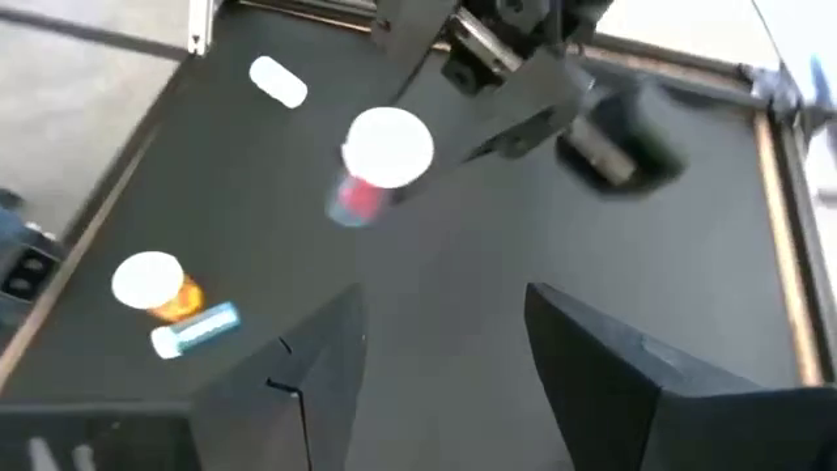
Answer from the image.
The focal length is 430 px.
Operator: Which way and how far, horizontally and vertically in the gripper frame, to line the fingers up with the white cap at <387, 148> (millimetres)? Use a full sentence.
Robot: It's 20 millimetres to the left and 33 millimetres up in the gripper's frame.
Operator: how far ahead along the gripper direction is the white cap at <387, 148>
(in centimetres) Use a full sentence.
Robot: Along the gripper's pointing direction, the white cap at <387, 148> lies ahead of the fingertips by 4.4 centimetres.
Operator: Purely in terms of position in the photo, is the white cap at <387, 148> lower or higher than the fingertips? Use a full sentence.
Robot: The white cap at <387, 148> is higher in the photo.
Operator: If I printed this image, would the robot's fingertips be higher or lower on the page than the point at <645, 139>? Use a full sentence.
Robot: The robot's fingertips are lower in the image.
